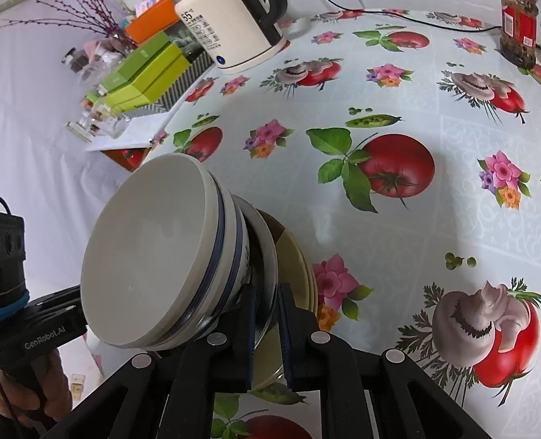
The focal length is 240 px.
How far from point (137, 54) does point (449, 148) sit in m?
0.567

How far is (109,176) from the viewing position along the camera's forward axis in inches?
37.22

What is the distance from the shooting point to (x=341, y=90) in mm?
245

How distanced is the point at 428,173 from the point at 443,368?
146 mm

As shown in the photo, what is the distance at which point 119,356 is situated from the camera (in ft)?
0.754

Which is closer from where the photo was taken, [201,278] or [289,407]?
[201,278]

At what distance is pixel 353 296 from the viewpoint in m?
0.156

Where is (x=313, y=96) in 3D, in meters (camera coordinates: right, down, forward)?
(0.052, -0.147, 0.260)

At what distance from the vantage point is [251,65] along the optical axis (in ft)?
1.185

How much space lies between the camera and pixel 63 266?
2.700 ft

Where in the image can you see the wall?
[5, 125]

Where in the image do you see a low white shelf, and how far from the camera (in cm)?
(131, 141), 48.7 cm

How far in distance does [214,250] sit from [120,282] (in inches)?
3.31

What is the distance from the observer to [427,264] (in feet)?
0.460

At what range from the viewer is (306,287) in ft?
0.467

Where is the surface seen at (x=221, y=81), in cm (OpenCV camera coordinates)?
(-8.6, -25.5, 38.8)

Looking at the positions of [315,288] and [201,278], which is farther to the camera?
[315,288]

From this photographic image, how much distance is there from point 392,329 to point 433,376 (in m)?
0.047

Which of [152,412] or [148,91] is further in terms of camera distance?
[148,91]
